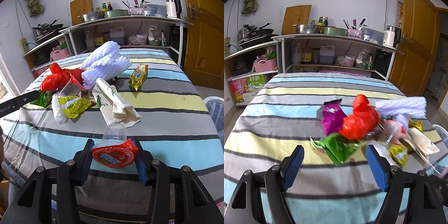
i need the depth for the striped table located at x=164, y=112
Report lengths in inches. Use a full sentence.
Answer: In camera coordinates, the striped table located at x=164, y=112 has a depth of 6.0 inches.
i need the depth for the red lid located at x=114, y=153
Report lengths in inches. Use a full sentence.
Answer: In camera coordinates, the red lid located at x=114, y=153 has a depth of 3.7 inches.
i need the depth for point x=25, y=145
Report lengths in inches. Use a full sentence.
Answer: In camera coordinates, point x=25, y=145 has a depth of 5.6 inches.
i need the depth for point x=50, y=107
Report lengths in inches. Use a full sentence.
Answer: In camera coordinates, point x=50, y=107 has a depth of 8.2 inches.
i need the depth for point x=69, y=140
Report lengths in inches. Use a full sentence.
Answer: In camera coordinates, point x=69, y=140 has a depth of 5.6 inches.
